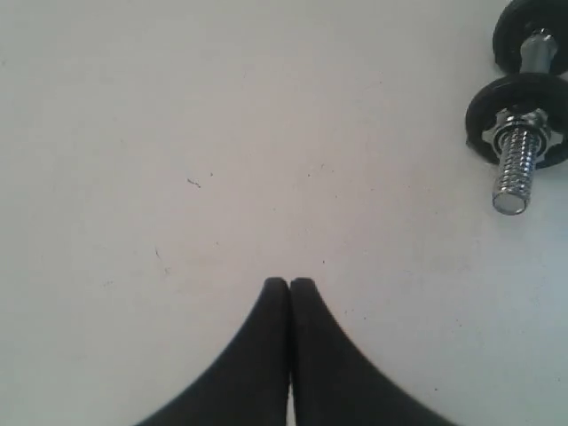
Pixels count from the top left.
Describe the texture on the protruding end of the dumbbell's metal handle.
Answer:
Ridged screw threads.
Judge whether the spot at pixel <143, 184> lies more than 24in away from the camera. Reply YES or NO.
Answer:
NO
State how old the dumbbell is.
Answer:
Can't tell from the photo.
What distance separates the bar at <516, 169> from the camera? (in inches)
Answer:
12.2
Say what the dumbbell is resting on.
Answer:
The dumbbell is resting on a pale, flat surface with small dark marks.
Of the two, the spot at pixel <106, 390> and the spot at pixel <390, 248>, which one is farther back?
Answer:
spot at pixel <390, 248>
